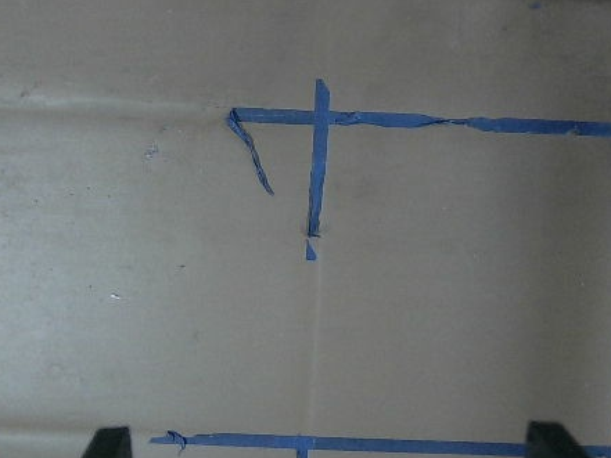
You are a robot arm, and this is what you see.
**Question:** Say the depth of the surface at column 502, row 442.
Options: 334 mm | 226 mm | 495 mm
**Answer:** 495 mm

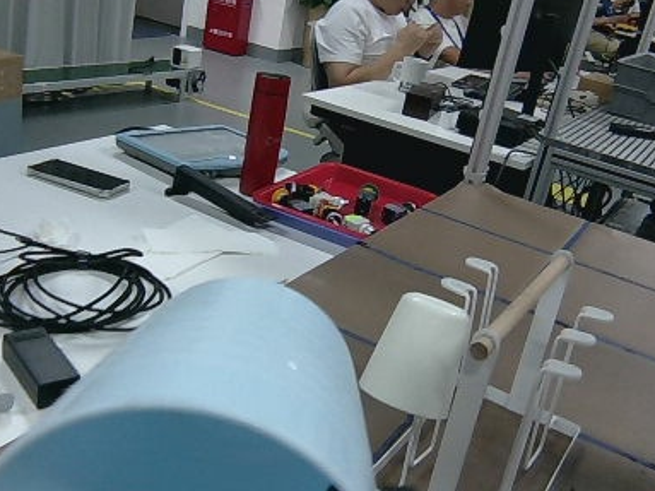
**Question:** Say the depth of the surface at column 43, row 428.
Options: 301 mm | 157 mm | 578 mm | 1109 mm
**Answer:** 157 mm

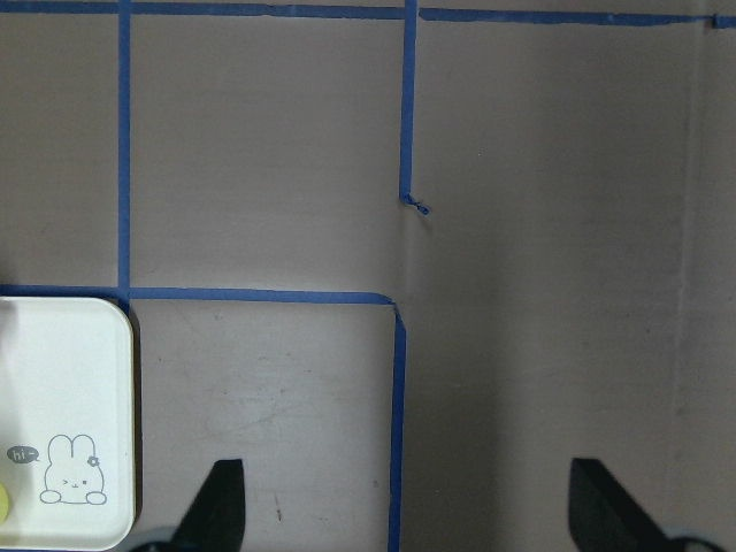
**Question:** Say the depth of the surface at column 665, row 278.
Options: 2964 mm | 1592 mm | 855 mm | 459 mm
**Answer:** 459 mm

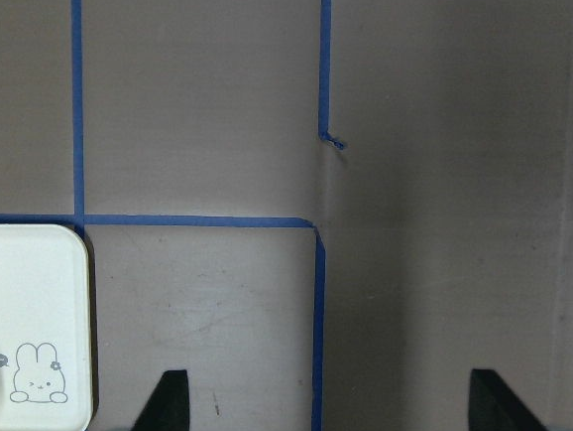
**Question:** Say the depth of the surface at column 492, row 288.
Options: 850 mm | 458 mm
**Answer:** 458 mm

